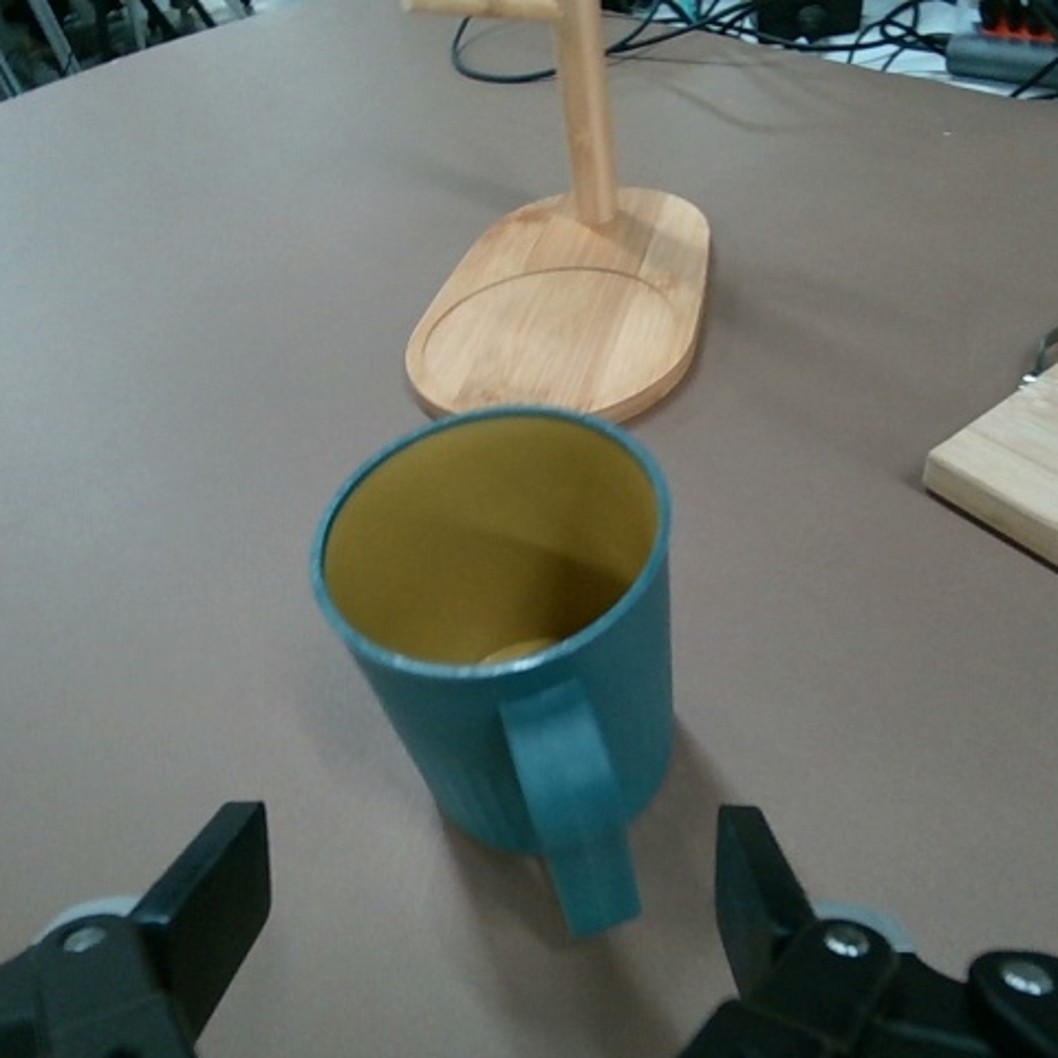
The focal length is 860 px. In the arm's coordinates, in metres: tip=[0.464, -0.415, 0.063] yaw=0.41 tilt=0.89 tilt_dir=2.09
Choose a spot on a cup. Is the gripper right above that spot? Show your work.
Cup: at (497, 640)
Where the gripper would land: (547, 986)
Error right in the image ~ -0.013 m
Error up in the image ~ 0.101 m
Image right, in the arm's axes = (cos(yaw), sin(yaw)) = (cos(0.41), sin(0.41)) = (0.917, 0.399)
Image up, in the arm's axes = (-sin(yaw), cos(yaw)) = (-0.399, 0.917)
Move = error right * image right + error up * image up = -0.013 * (0.917, 0.399) + 0.101 * (-0.399, 0.917) = (-0.052, 0.087) m
Target = tip + move = (0.464, -0.415) + (-0.052, 0.087) = (0.412, -0.328) m
Length of the move = sqrt((-0.052)**2 + 0.087**2) = 0.101 m
Lined up (within 0.02 m)? 0.101 >= 0.02, so no
